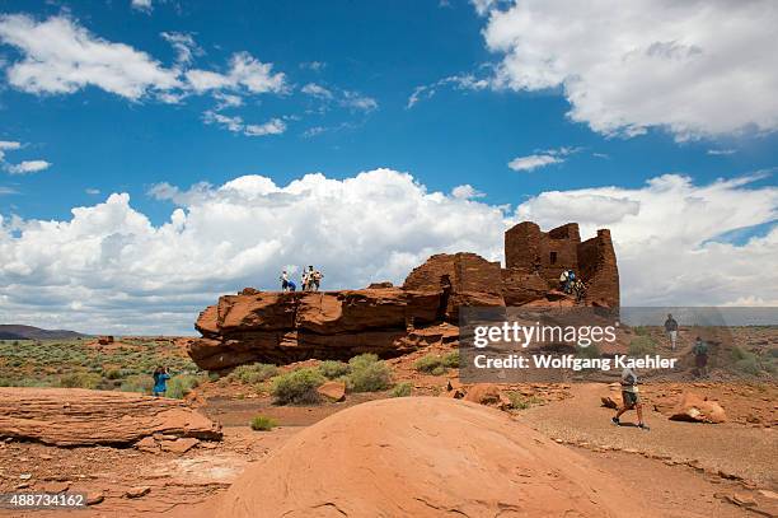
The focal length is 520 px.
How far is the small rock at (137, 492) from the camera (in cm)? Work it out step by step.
Edges: (125, 493), (150, 490)
Actual size ≈ 36.3 cm
Size in pixels = √((150 − 125)² + (493 − 490)²) = 25 px
Depth = focal length × actual size / size in pixels = 520 × 36.3 / 25 = 755.0 cm
